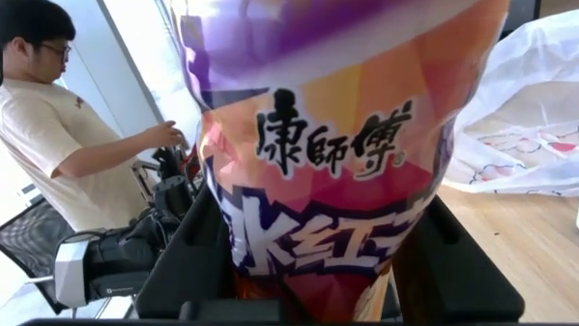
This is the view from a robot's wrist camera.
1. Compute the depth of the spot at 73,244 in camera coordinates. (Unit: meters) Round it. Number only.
0.54
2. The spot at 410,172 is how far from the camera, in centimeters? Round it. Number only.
6
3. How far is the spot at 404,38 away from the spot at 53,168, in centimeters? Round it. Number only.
110
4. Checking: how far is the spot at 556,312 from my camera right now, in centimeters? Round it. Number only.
25
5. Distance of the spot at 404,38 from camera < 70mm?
Yes.
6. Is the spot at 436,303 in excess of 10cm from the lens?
No.
